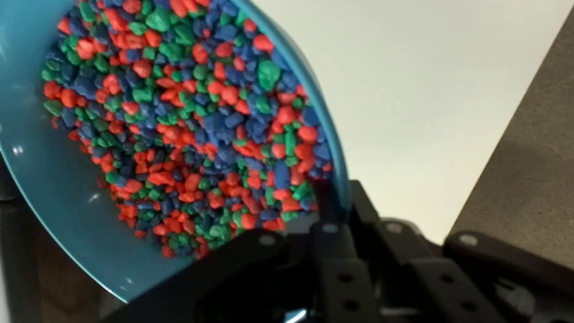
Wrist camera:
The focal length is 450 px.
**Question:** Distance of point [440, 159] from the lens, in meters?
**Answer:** 0.417 meters

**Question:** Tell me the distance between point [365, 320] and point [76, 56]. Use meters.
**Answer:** 0.175 meters

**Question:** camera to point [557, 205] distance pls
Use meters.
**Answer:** 1.256 meters

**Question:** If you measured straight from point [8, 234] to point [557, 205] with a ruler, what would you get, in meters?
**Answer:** 1.400 meters

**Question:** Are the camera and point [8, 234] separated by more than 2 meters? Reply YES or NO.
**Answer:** NO

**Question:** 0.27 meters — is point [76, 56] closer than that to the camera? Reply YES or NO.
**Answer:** YES

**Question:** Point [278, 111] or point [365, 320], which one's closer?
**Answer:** Point [365, 320]

